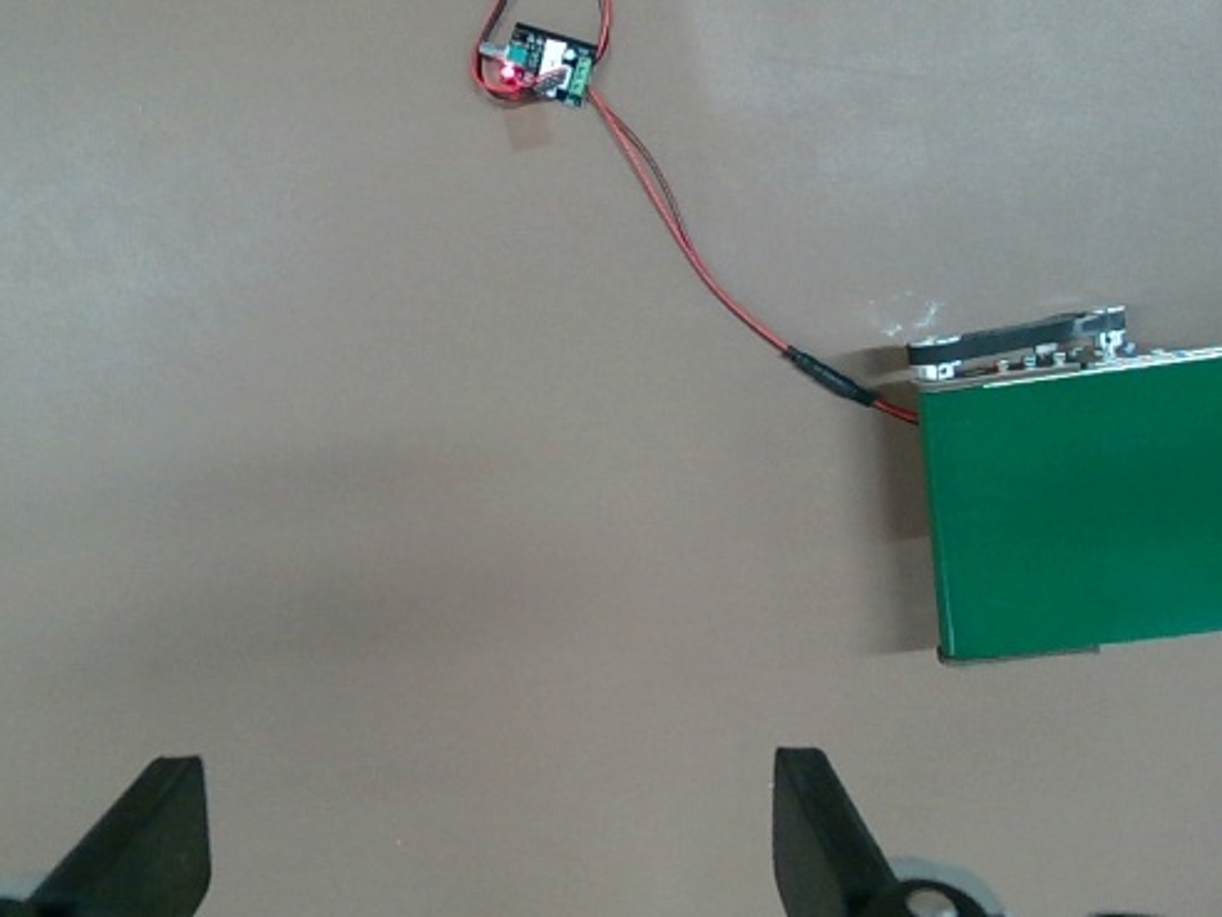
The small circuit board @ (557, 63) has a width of 3.3 cm.
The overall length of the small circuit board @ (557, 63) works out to 5.1 cm.
